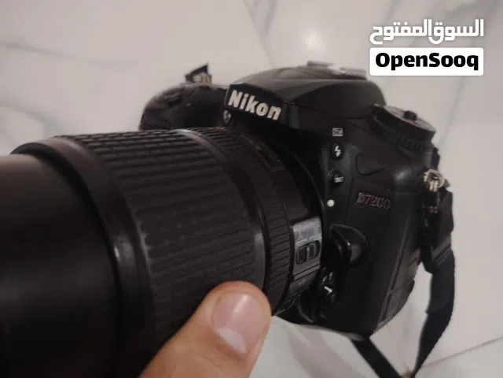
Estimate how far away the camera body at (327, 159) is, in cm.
21.7
